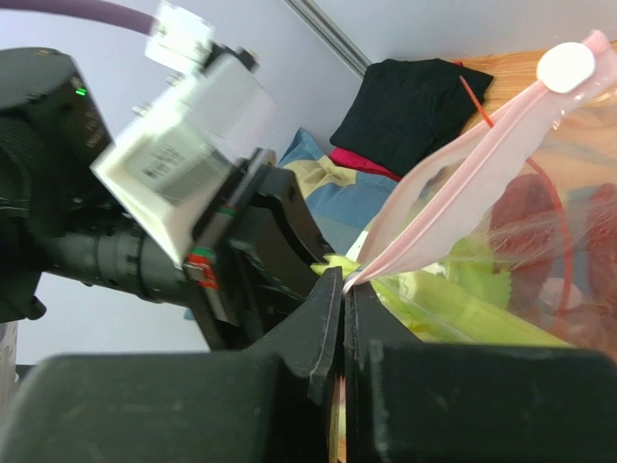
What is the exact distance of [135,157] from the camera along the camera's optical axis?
0.459 feet

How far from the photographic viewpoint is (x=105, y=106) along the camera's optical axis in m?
0.715

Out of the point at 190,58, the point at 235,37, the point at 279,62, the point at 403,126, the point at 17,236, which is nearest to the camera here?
the point at 190,58

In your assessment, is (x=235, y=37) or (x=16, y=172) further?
(x=235, y=37)

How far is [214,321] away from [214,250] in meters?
0.048

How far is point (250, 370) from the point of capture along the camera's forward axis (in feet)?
0.113

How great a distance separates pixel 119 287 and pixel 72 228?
3.7 cm

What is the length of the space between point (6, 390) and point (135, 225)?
0.567ft

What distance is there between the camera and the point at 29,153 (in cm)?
17.2

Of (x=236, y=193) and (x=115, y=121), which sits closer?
(x=236, y=193)

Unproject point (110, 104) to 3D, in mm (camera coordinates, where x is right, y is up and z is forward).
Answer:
(-328, 212, 717)

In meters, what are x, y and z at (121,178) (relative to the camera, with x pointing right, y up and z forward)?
(-0.061, 0.018, 0.142)

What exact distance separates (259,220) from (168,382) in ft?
0.464

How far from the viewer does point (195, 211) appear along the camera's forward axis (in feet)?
0.544

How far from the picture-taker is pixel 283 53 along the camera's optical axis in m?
0.852

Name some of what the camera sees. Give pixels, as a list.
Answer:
- pink zipper [477, 164]
- pale green celery [457, 308]

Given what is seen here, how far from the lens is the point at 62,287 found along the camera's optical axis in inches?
29.09

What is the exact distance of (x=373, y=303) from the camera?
0.107m
